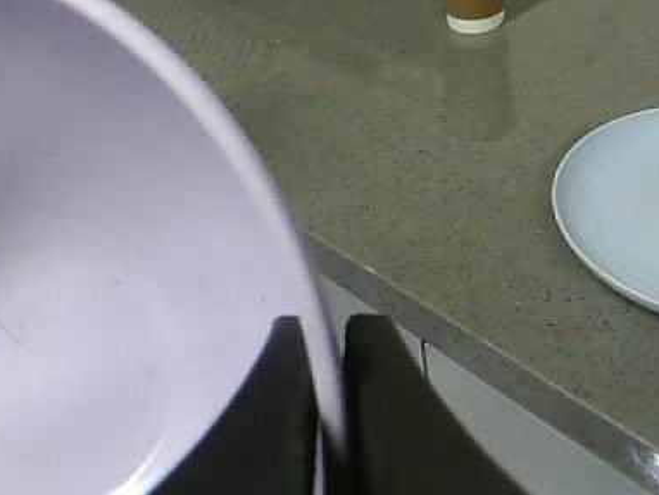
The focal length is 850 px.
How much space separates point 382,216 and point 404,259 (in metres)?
0.053

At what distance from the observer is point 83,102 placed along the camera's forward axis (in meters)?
0.139

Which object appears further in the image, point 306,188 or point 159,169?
point 306,188

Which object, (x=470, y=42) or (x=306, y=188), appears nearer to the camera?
(x=306, y=188)

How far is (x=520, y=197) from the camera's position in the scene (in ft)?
2.189

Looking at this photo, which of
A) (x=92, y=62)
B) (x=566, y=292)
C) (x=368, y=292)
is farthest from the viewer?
(x=368, y=292)

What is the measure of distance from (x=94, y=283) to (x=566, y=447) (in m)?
0.483

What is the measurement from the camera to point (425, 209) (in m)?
0.674

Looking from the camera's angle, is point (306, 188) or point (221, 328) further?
point (306, 188)

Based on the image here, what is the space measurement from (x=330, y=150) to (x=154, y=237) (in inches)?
23.71

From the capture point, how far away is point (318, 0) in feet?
3.128

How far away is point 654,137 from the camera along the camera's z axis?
668mm

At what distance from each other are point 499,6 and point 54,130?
2.496 ft

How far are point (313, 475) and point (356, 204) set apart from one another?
0.604 m

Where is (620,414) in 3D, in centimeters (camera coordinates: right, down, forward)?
(17.2, 9.8, 52.0)

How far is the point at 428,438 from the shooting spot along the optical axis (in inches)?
3.41

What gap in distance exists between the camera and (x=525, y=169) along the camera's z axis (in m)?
0.690

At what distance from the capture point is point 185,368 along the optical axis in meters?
0.157

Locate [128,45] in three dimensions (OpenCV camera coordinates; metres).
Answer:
(-0.027, -0.027, 0.114)

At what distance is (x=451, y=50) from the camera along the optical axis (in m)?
0.837

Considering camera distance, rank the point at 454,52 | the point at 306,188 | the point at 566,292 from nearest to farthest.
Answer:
the point at 566,292 < the point at 306,188 < the point at 454,52

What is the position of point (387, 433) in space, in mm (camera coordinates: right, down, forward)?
(6, 18, 87)

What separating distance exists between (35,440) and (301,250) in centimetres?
7.8
